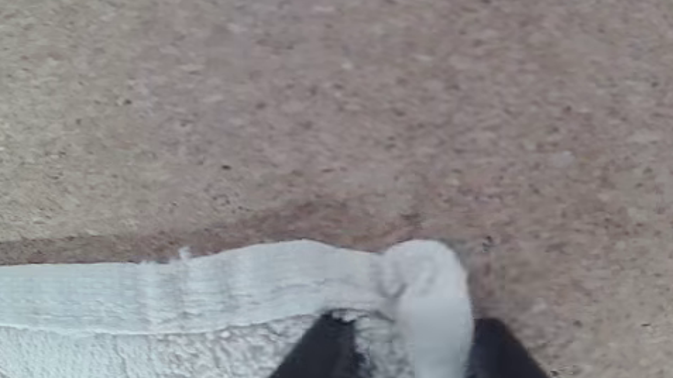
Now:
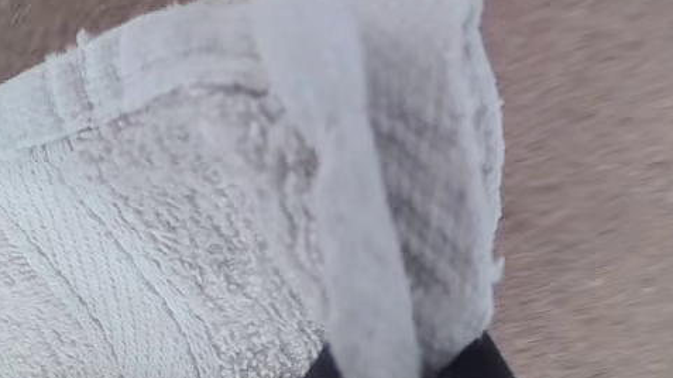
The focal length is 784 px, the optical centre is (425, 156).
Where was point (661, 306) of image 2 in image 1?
out of view
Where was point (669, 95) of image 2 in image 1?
out of view
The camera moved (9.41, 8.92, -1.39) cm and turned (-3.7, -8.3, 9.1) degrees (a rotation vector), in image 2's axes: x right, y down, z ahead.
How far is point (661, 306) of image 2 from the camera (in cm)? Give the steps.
In image 1: out of view, so can't triangulate
Depth ≈ 12.9 cm
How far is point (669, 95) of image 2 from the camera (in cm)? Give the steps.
In image 1: out of view, so can't triangulate
Depth ≈ 11.9 cm
